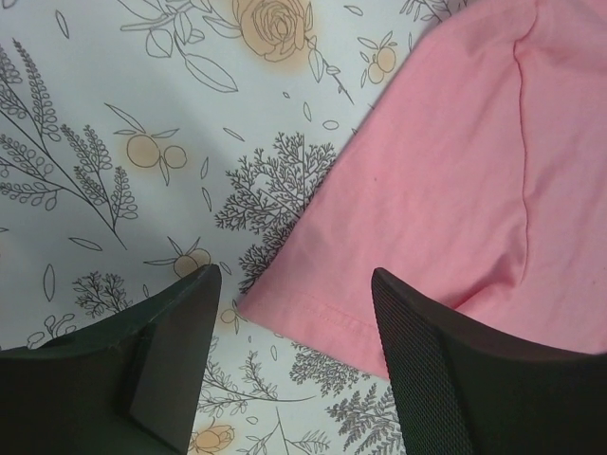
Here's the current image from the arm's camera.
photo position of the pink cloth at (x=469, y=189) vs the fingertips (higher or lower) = higher
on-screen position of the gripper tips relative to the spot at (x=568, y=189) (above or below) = below
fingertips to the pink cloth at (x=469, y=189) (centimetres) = 11.4
